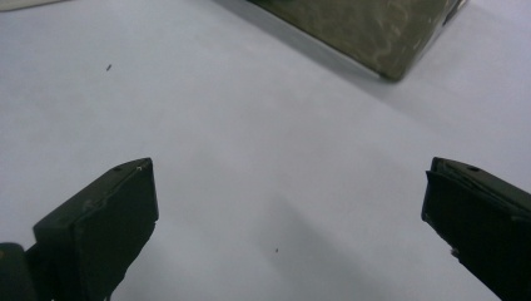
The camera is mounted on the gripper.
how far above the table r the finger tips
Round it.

The drop is 0.05 metres.

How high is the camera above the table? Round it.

The camera is at 0.15 metres.

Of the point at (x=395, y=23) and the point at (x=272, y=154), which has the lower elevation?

The point at (x=272, y=154) is lower.

